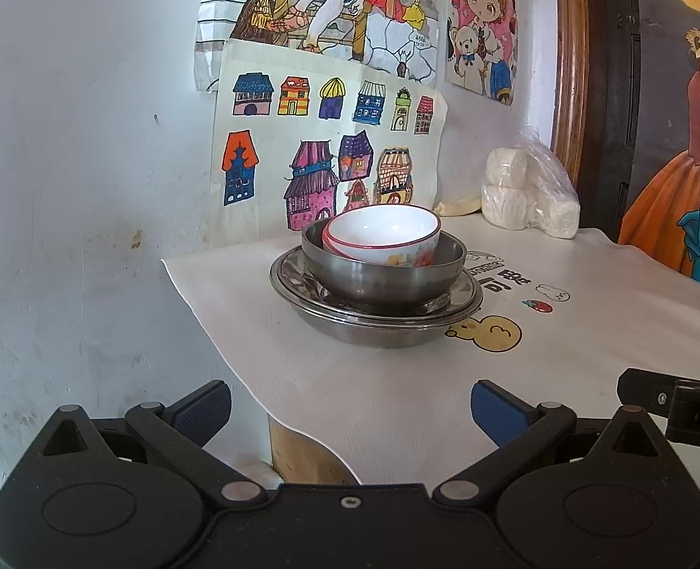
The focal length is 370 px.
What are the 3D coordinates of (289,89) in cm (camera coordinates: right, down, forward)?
(-6.8, -22.0, 37.6)

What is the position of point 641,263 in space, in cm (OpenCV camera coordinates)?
(52.8, -4.3, 52.3)

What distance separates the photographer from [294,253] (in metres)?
0.314

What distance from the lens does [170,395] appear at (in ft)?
1.351

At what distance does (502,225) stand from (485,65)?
307 mm

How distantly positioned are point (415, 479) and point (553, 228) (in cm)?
58.6

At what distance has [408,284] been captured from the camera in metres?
0.244

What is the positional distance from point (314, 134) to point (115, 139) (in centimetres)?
22.9

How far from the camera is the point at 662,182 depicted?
2.195 feet

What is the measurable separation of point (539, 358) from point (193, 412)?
23.8 centimetres

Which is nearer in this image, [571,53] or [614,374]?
[614,374]

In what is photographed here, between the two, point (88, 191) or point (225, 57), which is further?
point (225, 57)

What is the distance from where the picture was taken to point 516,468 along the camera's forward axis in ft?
0.209

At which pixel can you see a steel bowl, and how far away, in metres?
[382,275], 0.239 metres

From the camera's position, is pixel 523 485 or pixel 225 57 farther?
pixel 225 57

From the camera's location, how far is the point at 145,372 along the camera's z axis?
0.381 meters

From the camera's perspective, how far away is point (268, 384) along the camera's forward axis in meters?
0.207

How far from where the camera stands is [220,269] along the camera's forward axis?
34.6 cm
